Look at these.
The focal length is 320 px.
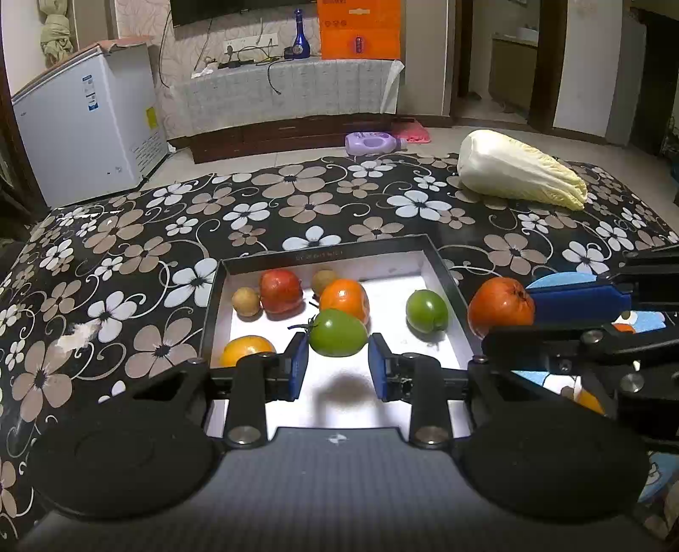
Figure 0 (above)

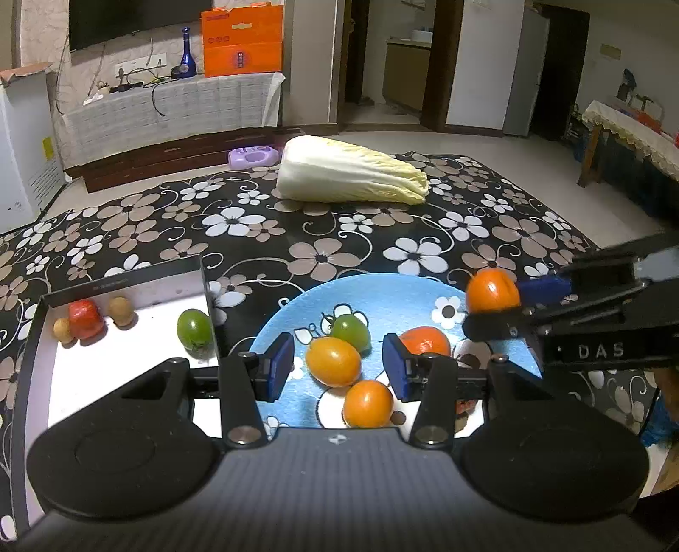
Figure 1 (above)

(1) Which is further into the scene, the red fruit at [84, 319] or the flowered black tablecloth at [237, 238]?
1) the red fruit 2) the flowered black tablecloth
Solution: 2
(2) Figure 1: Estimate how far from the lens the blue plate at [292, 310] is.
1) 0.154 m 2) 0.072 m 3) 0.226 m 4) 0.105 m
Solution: 3
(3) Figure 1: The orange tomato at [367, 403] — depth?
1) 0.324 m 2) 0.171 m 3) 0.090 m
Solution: 2
